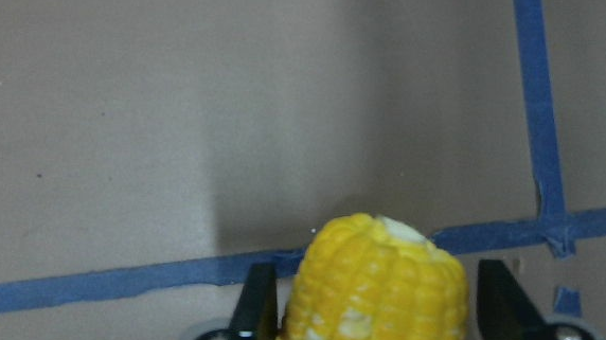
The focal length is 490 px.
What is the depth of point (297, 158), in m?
0.168
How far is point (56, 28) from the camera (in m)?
0.164
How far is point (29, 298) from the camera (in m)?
0.164
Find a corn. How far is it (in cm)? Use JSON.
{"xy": [379, 296], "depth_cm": 13.6}
